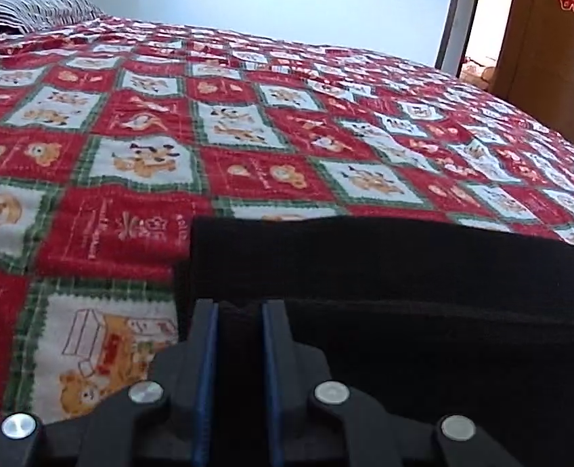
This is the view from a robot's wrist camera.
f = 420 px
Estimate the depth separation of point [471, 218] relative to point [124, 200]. 0.107 m
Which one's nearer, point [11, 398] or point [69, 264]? point [11, 398]
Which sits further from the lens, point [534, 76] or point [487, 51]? point [487, 51]
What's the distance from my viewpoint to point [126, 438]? 0.062 m
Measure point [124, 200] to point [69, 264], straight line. 0.069 m
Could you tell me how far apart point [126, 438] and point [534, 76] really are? 3.372 m
